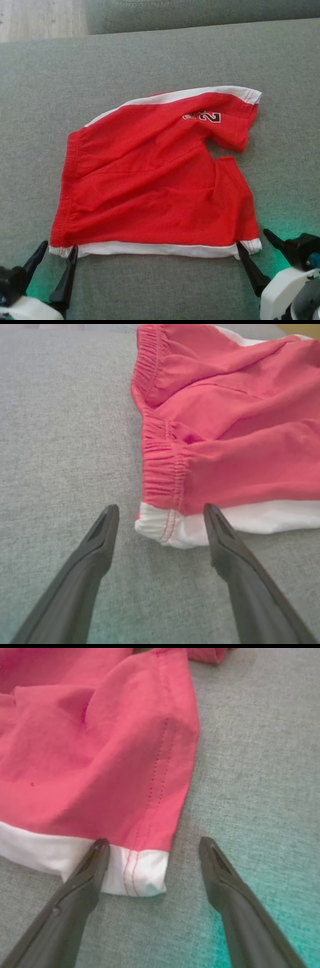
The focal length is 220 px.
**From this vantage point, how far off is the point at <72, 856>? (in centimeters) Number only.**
9.5

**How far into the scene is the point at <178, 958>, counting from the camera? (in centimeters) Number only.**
8.6

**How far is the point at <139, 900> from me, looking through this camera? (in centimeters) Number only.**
9.6

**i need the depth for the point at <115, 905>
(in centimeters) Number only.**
9.7

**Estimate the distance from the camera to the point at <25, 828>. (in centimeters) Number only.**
9.4

